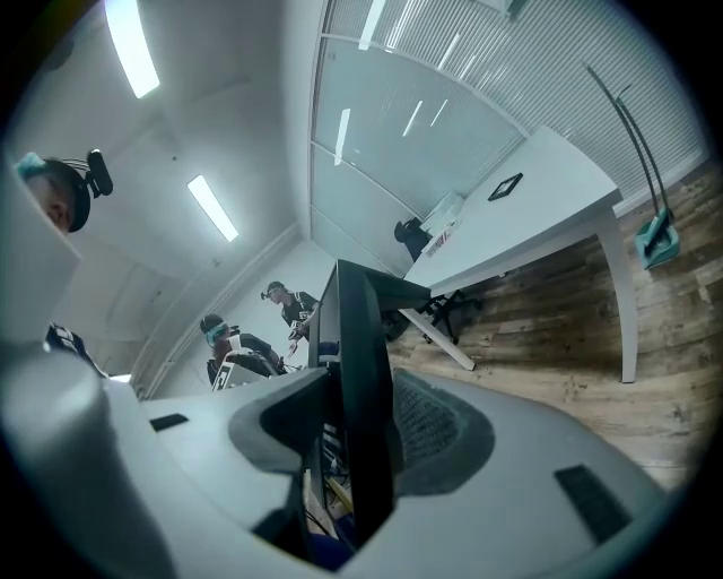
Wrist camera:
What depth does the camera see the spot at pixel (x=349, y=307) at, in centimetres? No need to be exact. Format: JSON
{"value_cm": 12}
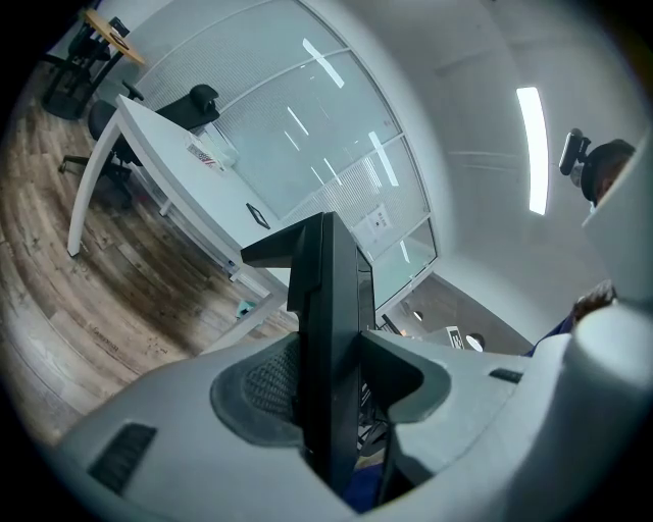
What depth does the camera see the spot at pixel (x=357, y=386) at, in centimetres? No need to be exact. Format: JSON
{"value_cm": 10}
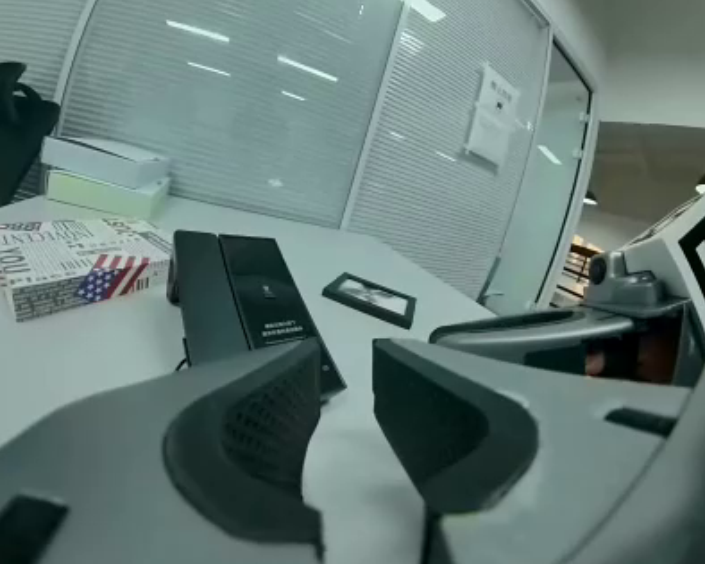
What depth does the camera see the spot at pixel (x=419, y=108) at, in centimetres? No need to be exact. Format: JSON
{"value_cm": 96}
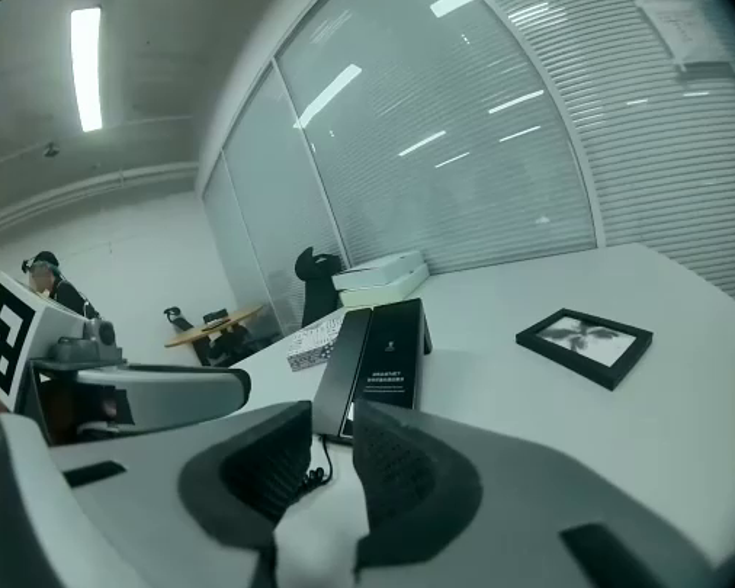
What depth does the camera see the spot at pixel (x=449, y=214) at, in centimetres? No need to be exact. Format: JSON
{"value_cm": 82}
